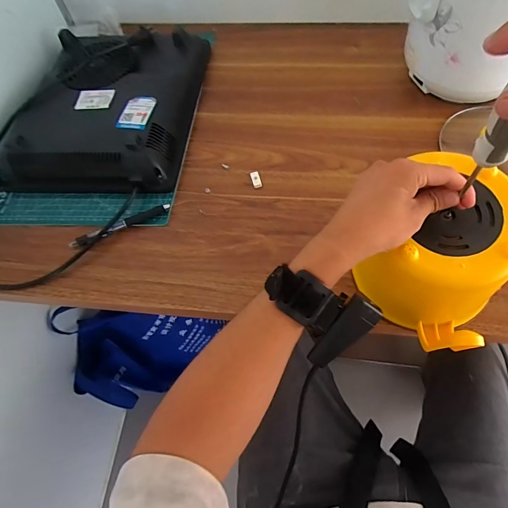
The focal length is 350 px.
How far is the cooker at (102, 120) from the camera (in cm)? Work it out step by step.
Opposite edges: (0, 184), (209, 43)
Actual size ≈ 41.7 cm
Apparent size = √((209 − 0)² + (184 − 43)²) = 252 px
Distance = focal length × actual size ÷ apparent size = 350 × 41.7 ÷ 252 = 57.9 cm
